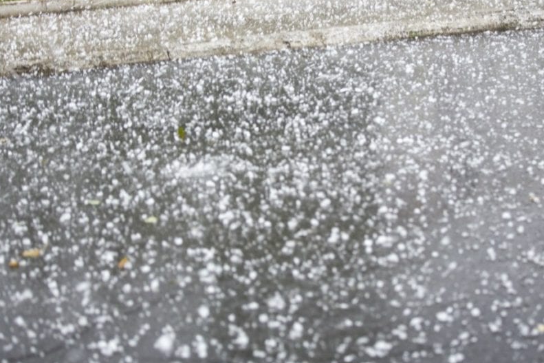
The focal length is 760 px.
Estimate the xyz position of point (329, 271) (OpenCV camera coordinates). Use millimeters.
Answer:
(209, 322, 2738)

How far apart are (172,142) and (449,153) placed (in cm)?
147

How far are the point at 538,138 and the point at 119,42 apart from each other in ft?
11.7

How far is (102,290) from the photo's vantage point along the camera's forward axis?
271cm

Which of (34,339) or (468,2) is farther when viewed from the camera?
(468,2)

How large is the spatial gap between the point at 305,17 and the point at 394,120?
2863mm

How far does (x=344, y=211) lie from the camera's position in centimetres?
318

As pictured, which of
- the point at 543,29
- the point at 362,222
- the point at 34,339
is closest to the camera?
the point at 34,339

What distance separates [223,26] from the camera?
6587mm

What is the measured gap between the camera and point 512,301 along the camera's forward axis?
248cm

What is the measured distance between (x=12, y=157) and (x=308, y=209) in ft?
5.74

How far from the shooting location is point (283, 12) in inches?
281

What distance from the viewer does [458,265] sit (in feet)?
8.97

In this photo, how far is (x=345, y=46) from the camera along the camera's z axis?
20.3ft

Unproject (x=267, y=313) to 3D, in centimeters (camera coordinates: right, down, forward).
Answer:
(-1, 43, 250)

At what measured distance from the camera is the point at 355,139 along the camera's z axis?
158 inches

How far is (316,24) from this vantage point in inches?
256

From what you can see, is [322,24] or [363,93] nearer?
[363,93]

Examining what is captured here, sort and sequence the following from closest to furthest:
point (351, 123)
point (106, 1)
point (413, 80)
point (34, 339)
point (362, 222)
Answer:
point (34, 339), point (362, 222), point (351, 123), point (413, 80), point (106, 1)

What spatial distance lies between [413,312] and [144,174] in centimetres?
170

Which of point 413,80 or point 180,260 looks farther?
point 413,80

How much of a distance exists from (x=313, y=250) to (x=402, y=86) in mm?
2325

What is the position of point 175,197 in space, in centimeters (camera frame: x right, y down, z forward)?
(-43, 7, 342)
